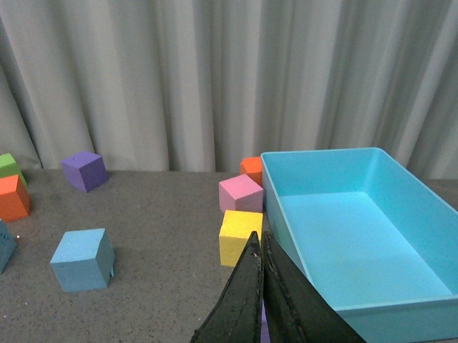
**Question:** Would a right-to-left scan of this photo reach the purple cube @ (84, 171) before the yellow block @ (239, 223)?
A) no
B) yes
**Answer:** A) no

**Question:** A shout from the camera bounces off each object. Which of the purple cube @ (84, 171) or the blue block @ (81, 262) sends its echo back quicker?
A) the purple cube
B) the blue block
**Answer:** B) the blue block

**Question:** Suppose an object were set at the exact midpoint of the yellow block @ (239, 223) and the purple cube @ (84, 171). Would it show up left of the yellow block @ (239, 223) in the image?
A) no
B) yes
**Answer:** B) yes

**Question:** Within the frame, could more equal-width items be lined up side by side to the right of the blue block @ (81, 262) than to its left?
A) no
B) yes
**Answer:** B) yes

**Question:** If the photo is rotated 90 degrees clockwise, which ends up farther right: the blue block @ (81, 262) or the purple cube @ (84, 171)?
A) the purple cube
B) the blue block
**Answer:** A) the purple cube

